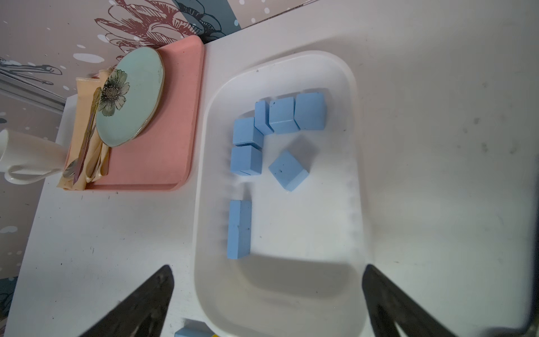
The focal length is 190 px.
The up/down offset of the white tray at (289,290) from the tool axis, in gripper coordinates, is 4.7 inches down.
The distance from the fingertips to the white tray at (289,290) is 5.4 inches.
